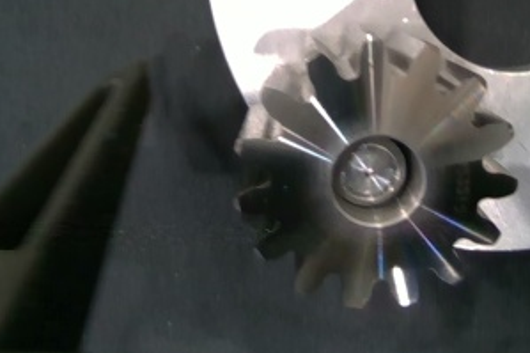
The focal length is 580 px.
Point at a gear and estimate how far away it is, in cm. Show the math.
Location: (366, 149)
Edge pixels: (259, 229), (492, 118)
Size in pixels = √((492 − 259)² + (229 − 118)²) = 258 px
Real size ≈ 4.6 cm
Depth = focal length × real size / size in pixels = 580 × 4.6 / 258 = 10.3 cm
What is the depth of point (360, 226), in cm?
10.2
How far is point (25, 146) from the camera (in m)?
0.143
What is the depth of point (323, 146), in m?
0.100
